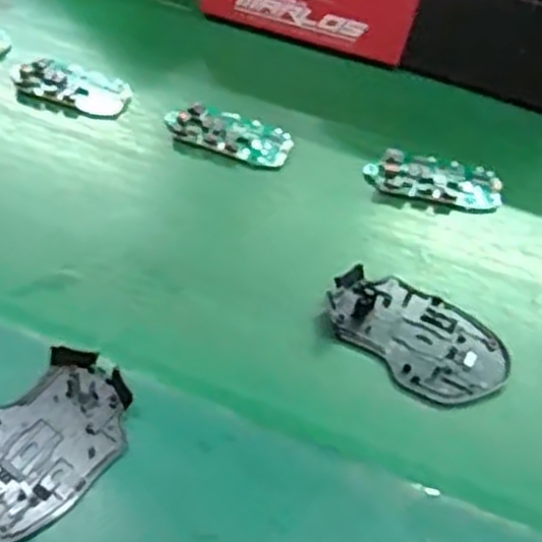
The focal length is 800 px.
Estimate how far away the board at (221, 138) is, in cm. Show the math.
Edge pixels: (165, 115), (289, 156)
Actual size ≈ 10.2 cm
Size in pixels = √((289 - 165)² + (156 - 115)²) = 131 px
Distance = focal length × actual size / size in pixels = 800 × 10.2 / 131 = 62.3 cm
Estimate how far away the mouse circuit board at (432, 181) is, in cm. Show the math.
Edge pixels: (362, 169), (502, 195)
Actual size ≈ 10.7 cm
Size in pixels = √((502 - 362)² + (195 - 169)²) = 142 px
Distance = focal length × actual size / size in pixels = 800 × 10.7 / 142 = 60.3 cm
